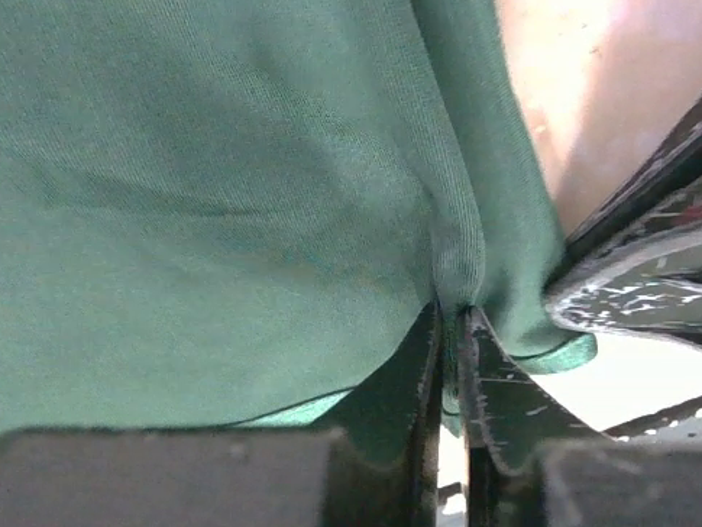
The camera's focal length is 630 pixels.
### Estimate how far from the lens point (259,367) is.
16.7 cm

### I want to know how far point (351,31) is from point (259,367).
8.8 cm

### distance camera point (246,332)
16.0 cm

